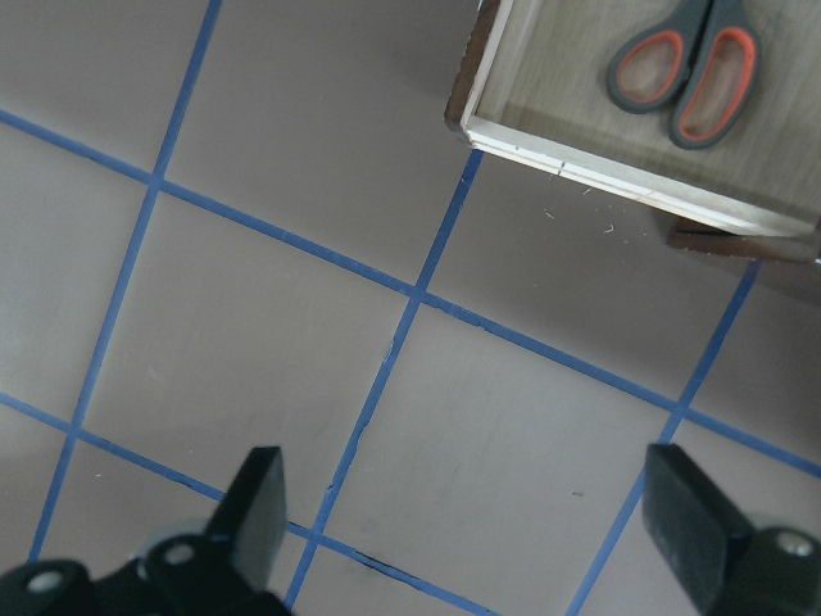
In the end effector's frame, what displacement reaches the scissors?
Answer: 13.3 centimetres to the right, 13.8 centimetres up and 19.4 centimetres forward
